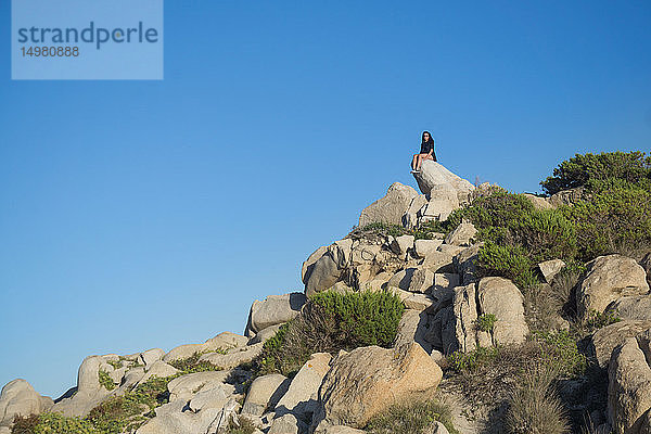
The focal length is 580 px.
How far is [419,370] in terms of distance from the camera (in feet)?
31.4

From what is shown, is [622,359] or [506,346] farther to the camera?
[506,346]

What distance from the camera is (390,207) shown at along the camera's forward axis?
26609 millimetres

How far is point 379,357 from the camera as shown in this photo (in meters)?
9.89

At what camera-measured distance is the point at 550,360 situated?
34.2 ft

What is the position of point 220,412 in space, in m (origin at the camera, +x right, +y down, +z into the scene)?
(-2.20, 4.12, 12.28)

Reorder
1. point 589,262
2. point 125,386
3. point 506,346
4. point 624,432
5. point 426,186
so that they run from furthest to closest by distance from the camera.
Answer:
point 426,186
point 125,386
point 589,262
point 506,346
point 624,432

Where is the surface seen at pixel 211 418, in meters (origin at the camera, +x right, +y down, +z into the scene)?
(-2.47, 4.34, 12.59)

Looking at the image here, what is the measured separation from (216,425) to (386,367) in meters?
4.28

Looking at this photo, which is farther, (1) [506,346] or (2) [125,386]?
(2) [125,386]

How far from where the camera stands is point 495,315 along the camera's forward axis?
1208 centimetres

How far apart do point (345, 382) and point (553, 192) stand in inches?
703

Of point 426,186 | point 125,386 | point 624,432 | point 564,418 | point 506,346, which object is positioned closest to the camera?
point 624,432

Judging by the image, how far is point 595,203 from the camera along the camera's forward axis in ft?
54.6

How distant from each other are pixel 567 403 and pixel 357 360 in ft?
11.4

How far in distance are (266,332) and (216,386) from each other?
24.0 ft

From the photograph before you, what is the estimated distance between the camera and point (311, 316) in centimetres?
1521

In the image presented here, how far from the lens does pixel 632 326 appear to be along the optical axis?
10.2 meters

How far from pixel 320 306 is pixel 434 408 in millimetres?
5868

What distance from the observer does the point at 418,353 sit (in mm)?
9750

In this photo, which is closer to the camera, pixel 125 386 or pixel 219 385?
pixel 219 385

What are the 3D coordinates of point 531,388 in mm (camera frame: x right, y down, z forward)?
(3291, 2752, 9352)

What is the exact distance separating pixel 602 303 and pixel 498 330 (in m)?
2.18
